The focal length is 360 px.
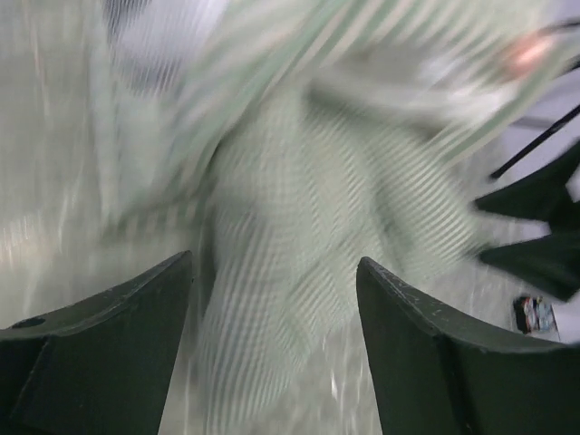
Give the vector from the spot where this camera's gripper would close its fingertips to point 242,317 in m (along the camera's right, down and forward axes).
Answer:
(-0.026, 0.049, 0.091)

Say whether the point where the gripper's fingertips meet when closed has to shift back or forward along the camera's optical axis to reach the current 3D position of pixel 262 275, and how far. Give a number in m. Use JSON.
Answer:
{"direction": "forward", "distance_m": 0.085}

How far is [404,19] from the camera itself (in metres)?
0.210

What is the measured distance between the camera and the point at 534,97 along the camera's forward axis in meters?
0.275

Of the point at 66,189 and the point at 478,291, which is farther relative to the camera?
the point at 478,291

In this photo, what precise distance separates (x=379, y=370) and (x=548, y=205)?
34.9 cm

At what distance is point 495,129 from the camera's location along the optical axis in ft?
0.964

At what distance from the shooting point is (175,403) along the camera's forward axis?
333 mm

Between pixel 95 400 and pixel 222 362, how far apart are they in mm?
185

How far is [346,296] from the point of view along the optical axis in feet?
1.134

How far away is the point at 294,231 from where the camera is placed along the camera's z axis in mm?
241

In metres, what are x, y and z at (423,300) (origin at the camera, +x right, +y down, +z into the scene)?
(0.036, 0.022, 0.095)

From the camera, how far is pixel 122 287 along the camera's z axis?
10.2 centimetres

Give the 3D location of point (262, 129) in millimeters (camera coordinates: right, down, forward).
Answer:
(-16, -55, 214)

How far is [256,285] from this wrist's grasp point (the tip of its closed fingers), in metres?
0.091

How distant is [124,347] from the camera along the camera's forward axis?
8.8cm

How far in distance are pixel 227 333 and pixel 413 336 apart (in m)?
0.184

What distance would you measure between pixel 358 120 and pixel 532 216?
217 mm

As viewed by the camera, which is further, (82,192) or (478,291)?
(478,291)

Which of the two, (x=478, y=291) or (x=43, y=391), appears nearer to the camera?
(x=43, y=391)

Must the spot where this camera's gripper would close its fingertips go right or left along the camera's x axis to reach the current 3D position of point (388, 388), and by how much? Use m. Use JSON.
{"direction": "right", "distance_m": 0.034}

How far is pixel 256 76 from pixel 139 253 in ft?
0.701

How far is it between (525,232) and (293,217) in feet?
2.512

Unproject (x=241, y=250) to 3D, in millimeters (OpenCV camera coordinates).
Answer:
(-31, 20, 232)

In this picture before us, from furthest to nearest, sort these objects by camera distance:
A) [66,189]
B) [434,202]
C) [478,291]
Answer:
[478,291]
[434,202]
[66,189]

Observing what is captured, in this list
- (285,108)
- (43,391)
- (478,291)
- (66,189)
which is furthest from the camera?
(478,291)

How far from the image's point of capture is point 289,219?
0.233 m
